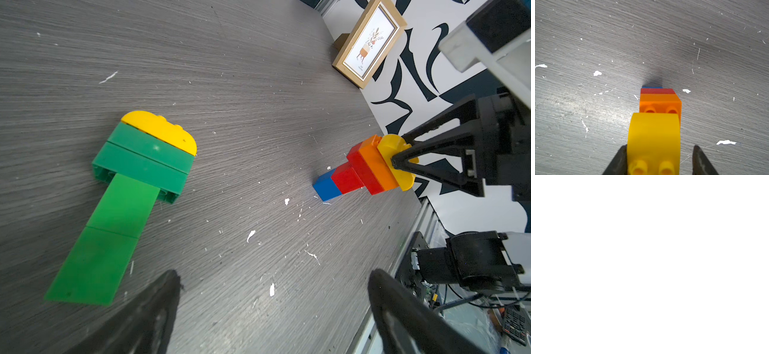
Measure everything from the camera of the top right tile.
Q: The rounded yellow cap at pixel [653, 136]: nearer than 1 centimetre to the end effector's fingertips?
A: nope
